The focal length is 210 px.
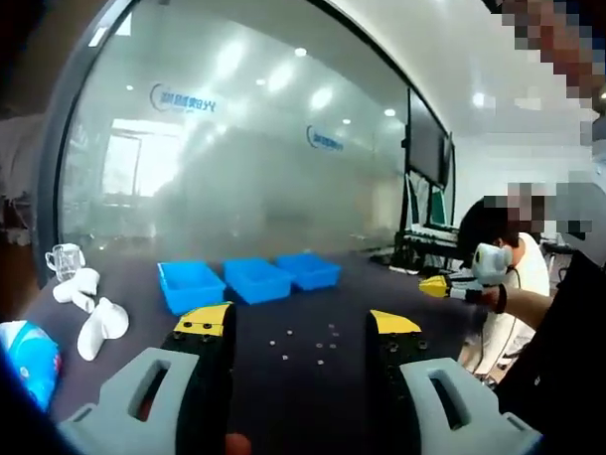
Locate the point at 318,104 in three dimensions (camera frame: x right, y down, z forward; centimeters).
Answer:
(7.1, -56.5, 85.5)

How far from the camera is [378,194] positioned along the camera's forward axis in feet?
4.107

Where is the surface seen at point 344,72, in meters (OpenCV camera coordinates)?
(0.231, -0.869, 0.932)

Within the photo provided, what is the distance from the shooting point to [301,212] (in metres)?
0.886

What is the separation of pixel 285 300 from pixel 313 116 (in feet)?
2.521

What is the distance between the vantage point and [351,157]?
1.044 m

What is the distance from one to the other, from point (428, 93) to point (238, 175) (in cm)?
248.1

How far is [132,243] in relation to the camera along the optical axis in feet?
1.601

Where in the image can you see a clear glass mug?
(63,259)

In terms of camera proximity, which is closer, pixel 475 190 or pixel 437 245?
pixel 437 245

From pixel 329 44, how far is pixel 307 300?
1.242 metres

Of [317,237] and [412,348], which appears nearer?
[412,348]

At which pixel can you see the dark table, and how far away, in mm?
(279, 385), 204 mm

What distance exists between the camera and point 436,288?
1.083 feet

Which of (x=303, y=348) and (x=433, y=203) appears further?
(x=433, y=203)

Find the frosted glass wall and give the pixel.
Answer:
(239, 158)

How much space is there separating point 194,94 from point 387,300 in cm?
84.2

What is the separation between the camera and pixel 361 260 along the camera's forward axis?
2.935 feet

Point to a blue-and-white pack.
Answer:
[26,352]

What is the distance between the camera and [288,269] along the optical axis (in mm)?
625

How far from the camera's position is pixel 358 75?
39.85 inches
